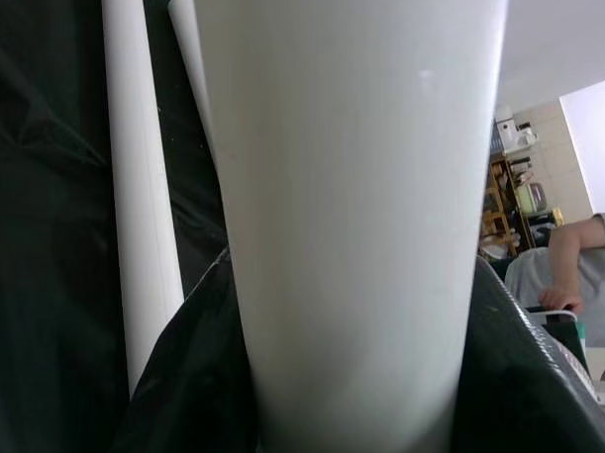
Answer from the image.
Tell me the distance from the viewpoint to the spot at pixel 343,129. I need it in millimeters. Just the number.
52

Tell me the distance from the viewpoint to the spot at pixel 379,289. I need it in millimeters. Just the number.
52

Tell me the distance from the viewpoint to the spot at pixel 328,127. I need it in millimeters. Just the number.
52

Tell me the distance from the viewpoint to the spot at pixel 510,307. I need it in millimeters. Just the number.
62

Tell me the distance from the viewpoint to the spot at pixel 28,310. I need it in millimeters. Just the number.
185

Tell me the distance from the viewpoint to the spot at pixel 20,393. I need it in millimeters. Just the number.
173

